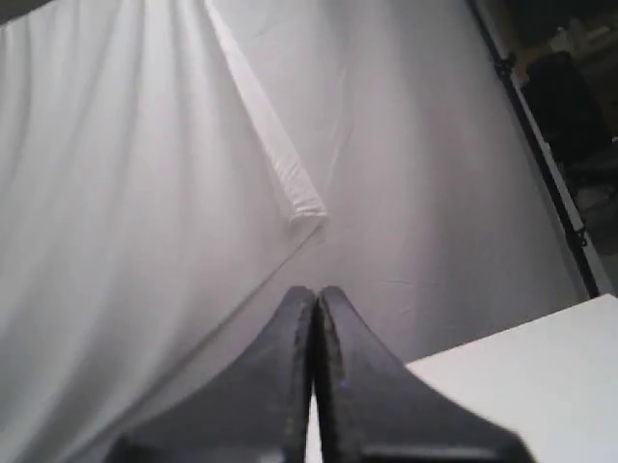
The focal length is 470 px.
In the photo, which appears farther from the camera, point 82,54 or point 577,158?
point 577,158

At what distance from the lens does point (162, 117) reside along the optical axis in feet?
3.94

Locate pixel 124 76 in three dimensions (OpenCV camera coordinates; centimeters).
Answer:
(-45.9, -34.0, 119.3)

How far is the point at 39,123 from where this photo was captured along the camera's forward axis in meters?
1.20

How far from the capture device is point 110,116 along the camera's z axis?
1199 mm

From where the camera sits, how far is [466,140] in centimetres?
115.2

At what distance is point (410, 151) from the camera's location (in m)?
1.18

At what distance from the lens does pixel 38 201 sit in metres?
1.17

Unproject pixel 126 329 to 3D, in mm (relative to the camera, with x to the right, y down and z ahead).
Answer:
(-452, 291, 1194)

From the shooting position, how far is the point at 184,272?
1.19 m

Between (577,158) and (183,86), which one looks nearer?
(183,86)

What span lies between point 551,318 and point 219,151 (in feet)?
2.73

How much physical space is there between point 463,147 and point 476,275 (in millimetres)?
310

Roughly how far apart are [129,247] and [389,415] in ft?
3.96

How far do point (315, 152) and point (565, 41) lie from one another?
9.190 feet

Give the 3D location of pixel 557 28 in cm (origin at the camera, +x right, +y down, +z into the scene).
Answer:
(166.7, -123.6, 321.4)

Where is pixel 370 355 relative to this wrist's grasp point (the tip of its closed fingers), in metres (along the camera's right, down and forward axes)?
(0.009, -0.009, -0.039)

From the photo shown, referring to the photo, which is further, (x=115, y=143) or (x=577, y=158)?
(x=577, y=158)

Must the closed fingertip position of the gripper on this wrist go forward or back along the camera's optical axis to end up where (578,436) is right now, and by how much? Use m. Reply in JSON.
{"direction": "forward", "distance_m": 0.321}

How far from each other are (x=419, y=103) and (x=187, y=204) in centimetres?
62.7

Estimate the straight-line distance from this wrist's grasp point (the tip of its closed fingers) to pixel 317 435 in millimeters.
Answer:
551

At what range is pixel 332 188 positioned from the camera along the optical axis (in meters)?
1.21

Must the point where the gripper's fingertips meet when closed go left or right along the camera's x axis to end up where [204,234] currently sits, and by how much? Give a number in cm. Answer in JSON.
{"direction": "left", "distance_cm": 26.3}

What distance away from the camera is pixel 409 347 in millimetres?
1180

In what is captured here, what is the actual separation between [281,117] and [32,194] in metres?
0.64
